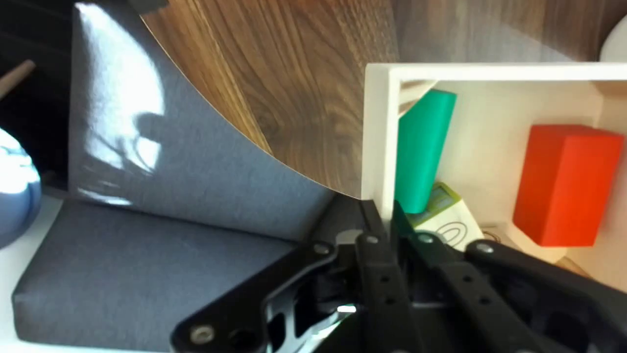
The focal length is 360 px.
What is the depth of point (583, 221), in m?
0.200
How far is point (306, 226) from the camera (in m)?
1.282
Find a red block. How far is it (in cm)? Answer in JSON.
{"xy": [563, 186], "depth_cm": 19.0}
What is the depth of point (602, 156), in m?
0.187
